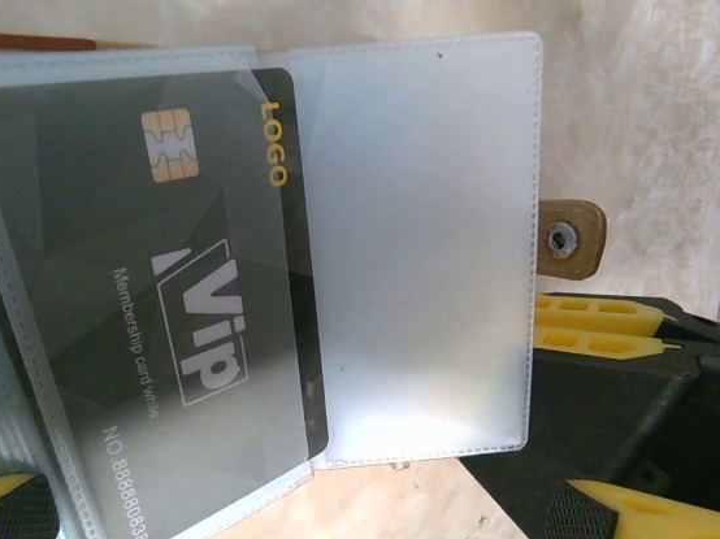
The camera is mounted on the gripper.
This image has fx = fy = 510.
what is distance of the dark grey credit card at column 148, row 338 to the camera
Give it in cm. No need to be exact. Digits only.
9
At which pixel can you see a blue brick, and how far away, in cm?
No blue brick visible.
